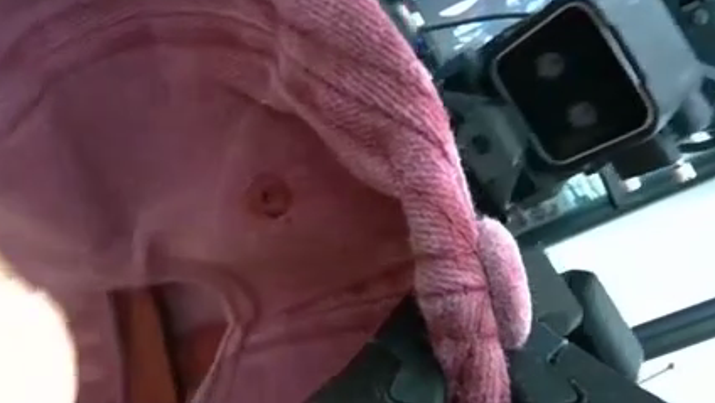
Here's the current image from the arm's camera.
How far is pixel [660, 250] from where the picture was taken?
Around 276.9 centimeters.
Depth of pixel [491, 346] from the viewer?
7.0 centimeters from the camera.
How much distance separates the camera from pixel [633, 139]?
17.3 centimeters, roughly.
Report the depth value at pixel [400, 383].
Close to 6.1 centimeters.
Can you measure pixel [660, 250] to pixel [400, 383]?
I'd say 314.3 centimeters.
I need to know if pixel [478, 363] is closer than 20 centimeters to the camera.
Yep.
